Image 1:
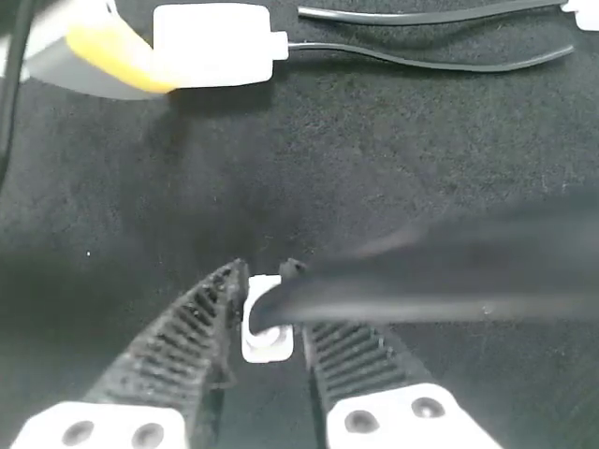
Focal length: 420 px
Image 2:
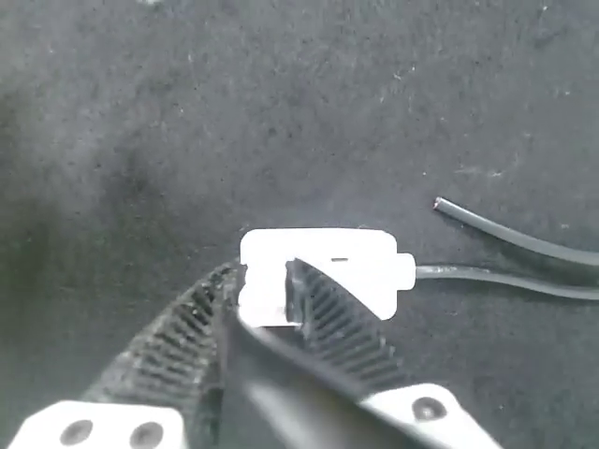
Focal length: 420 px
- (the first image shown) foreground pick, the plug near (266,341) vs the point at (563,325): The plug near (266,341).
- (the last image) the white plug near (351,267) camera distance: 14 centimeters.
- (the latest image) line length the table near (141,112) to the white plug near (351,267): 9 centimeters.
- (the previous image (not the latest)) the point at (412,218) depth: 20 centimeters.
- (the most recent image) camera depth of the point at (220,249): 15 centimeters.
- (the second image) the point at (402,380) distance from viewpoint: 9 centimeters.
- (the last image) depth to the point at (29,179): 15 centimeters.
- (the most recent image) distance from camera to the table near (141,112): 15 centimeters.
